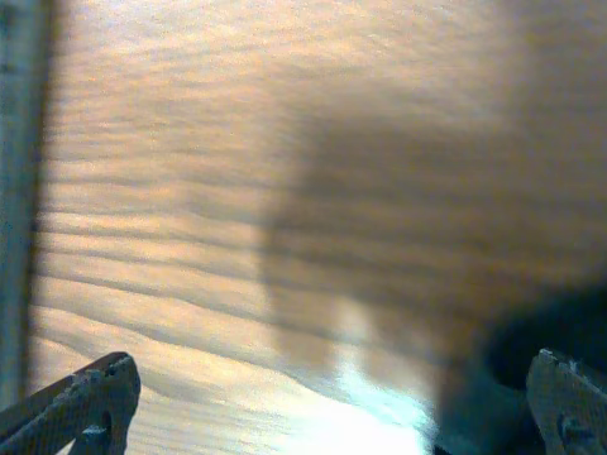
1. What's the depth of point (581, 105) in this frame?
10.8 cm
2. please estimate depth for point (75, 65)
18.6 cm
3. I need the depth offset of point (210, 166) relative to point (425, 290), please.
3.3 cm
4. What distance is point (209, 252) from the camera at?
15.3 cm
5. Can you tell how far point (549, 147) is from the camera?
11.1 cm
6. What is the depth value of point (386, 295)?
12.7 cm
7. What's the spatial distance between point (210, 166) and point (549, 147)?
11.3 cm
